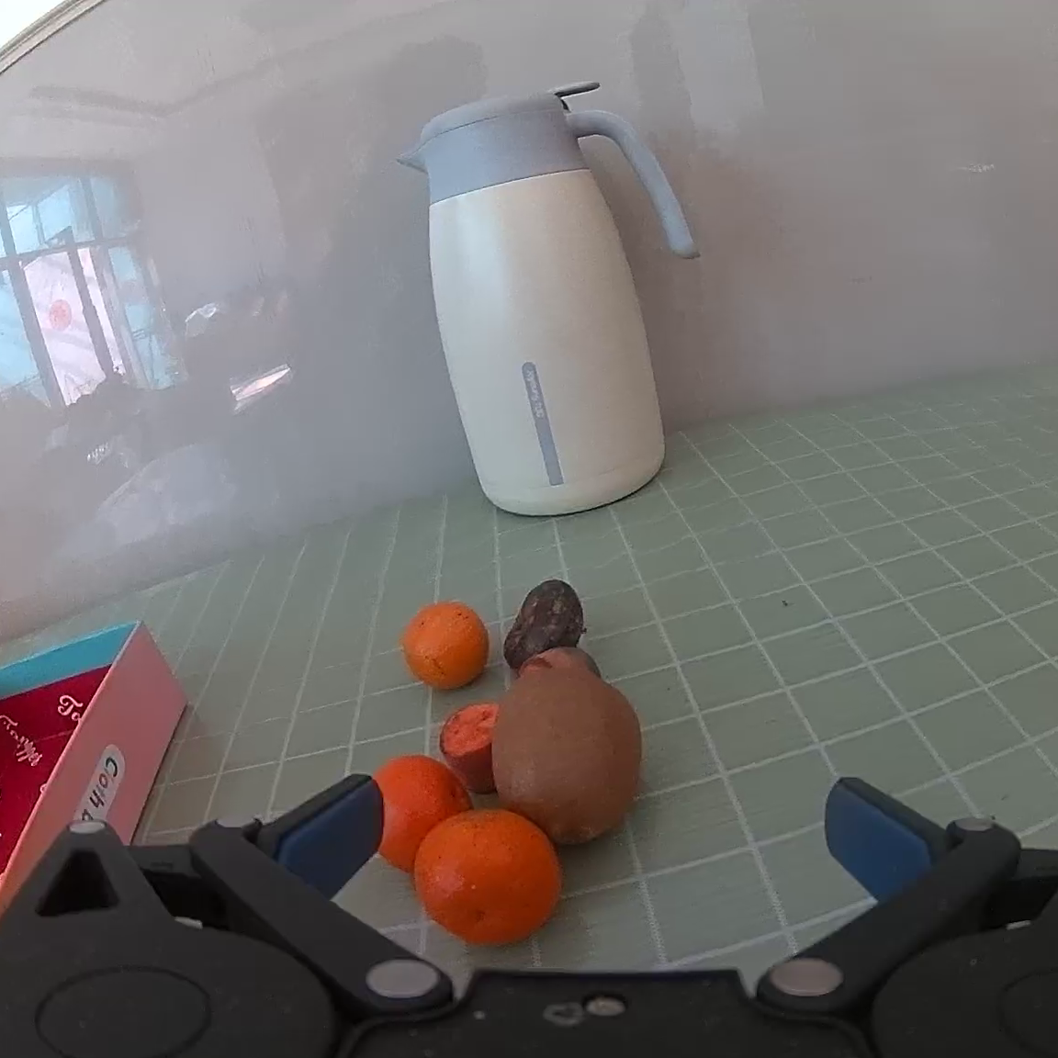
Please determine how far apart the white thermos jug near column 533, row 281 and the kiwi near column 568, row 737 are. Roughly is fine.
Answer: 27cm
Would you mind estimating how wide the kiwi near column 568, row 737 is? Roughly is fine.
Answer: 5cm
